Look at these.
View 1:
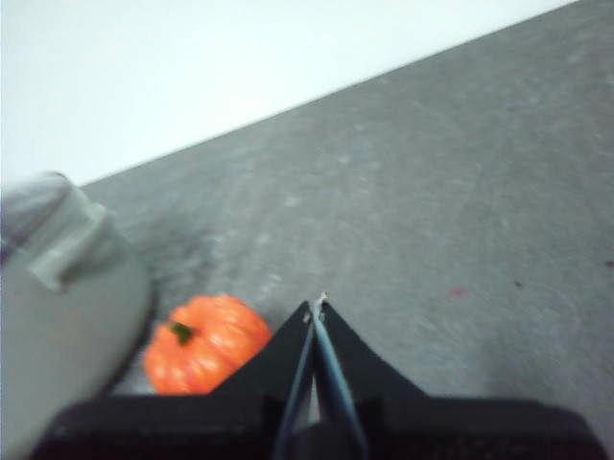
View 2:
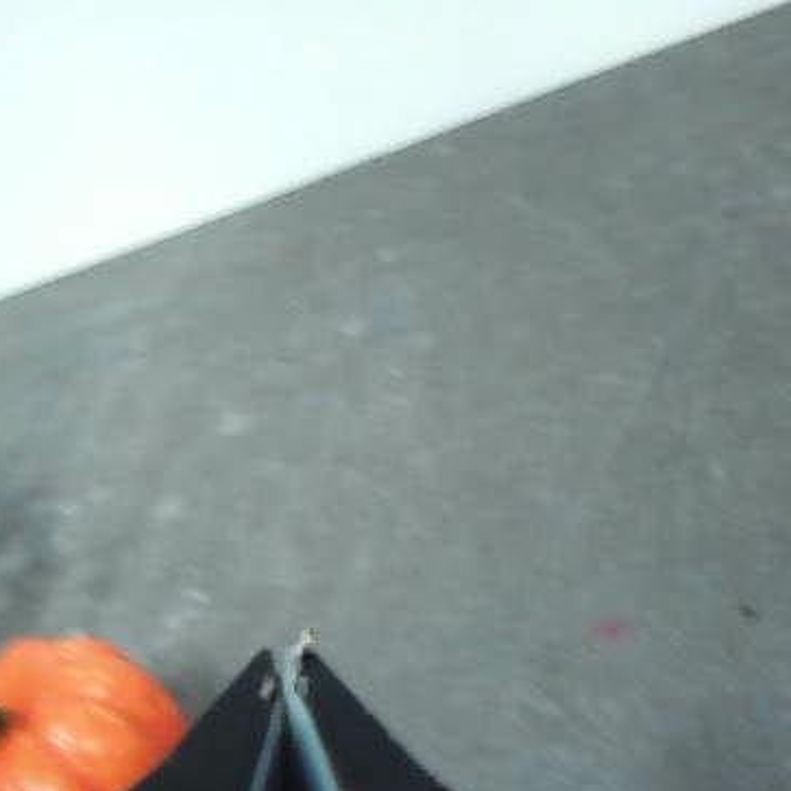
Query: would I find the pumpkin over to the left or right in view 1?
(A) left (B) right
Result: A
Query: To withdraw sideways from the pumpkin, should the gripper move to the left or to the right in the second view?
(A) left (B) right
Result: B
